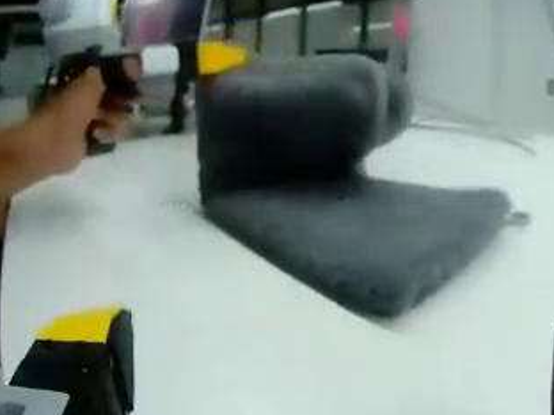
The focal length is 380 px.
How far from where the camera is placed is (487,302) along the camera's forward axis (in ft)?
0.678

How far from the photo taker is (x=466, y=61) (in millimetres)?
2536

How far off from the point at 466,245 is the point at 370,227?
0.226ft

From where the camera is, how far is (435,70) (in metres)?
2.788

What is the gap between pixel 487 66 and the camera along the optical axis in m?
2.405

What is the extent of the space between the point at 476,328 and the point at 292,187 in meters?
0.225

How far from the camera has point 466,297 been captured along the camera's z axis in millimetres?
215

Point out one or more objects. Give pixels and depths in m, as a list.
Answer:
- grey towel (345, 220): 0.276 m

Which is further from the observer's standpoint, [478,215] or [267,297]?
[478,215]

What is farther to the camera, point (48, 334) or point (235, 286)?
point (235, 286)

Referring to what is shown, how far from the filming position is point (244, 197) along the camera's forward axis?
0.335 metres

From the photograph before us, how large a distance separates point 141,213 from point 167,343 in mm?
198

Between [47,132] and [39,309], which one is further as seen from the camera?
[47,132]

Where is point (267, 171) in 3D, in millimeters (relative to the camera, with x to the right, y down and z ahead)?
(-9, -35, 364)

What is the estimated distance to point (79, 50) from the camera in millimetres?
259

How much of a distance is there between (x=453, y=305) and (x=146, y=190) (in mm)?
350

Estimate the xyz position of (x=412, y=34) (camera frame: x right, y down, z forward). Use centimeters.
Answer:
(117.5, -150.3, 288.3)

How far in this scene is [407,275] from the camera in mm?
200
